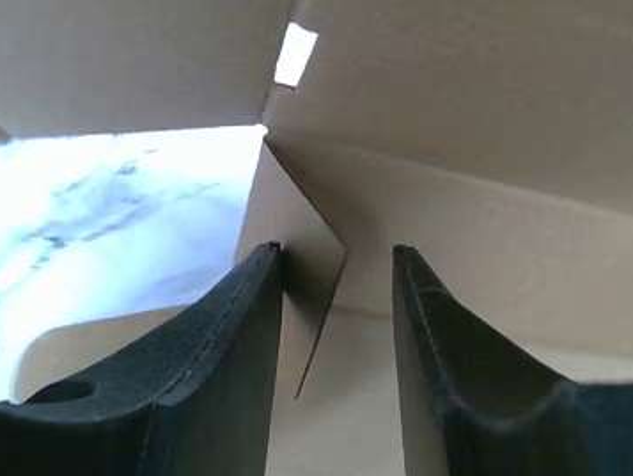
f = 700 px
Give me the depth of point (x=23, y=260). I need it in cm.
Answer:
about 16.7cm
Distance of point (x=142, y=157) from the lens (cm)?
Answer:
about 17.3cm
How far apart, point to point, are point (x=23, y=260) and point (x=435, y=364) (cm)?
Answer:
about 11.6cm
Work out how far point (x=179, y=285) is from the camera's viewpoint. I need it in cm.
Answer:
about 17.8cm
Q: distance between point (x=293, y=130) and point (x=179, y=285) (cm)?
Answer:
about 4.9cm
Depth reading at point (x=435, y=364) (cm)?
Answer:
about 8.6cm
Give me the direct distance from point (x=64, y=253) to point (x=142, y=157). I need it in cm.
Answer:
about 2.9cm
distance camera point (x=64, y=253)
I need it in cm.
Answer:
about 16.9cm
